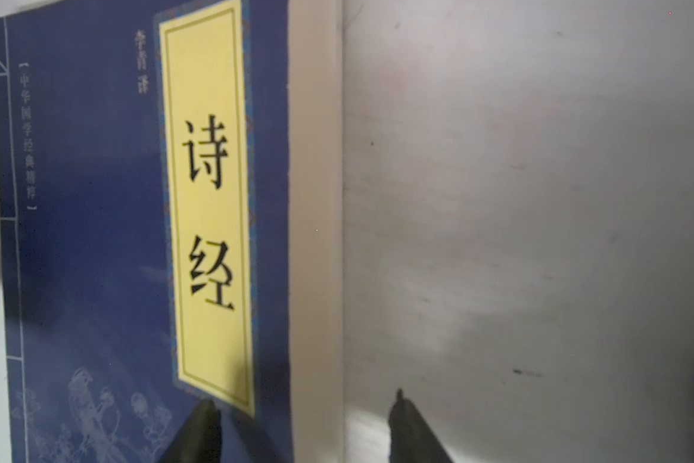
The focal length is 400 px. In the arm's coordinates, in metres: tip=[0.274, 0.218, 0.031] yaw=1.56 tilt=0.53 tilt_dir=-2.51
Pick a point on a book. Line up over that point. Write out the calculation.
Book: pixel (168, 80)
Spot straight below the gripper: (297, 419)
Offset right in the image: about -0.032 m
Offset up in the image: about 0.077 m
Image right, in the arm's axes = (cos(yaw), sin(yaw)) = (cos(1.56), sin(1.56)) = (0.011, 1.000)
Image up, in the arm's axes = (-sin(yaw), cos(yaw)) = (-1.000, 0.011)
Move = offset right * image right + offset up * image up = -0.032 * (0.011, 1.000) + 0.077 * (-1.000, 0.011) = (-0.077, -0.031) m
Goal = tip + move = (0.274, 0.218) + (-0.077, -0.031) = (0.197, 0.187) m
Length of the move = sqrt((-0.077)^2 + (-0.031)^2) = 0.083 m
Lined up already (within 0.02 m)? 0.083 >= 0.02, so no
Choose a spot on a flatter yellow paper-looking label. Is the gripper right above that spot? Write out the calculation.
Flatter yellow paper-looking label: pixel (200, 38)
Spot straight below the gripper: (297, 419)
Offset right in the image: about -0.021 m
Offset up in the image: about 0.084 m
Image right, in the arm's axes = (cos(yaw), sin(yaw)) = (cos(1.56), sin(1.56)) = (0.011, 1.000)
Image up, in the arm's axes = (-sin(yaw), cos(yaw)) = (-1.000, 0.011)
Move = offset right * image right + offset up * image up = -0.021 * (0.011, 1.000) + 0.084 * (-1.000, 0.011) = (-0.084, -0.020) m
Goal = tip + move = (0.274, 0.218) + (-0.084, -0.020) = (0.190, 0.198) m
Length of the move = sqrt((-0.084)^2 + (-0.020)^2) = 0.086 m
Lined up (within 0.02 m)? 0.086 >= 0.02, so no
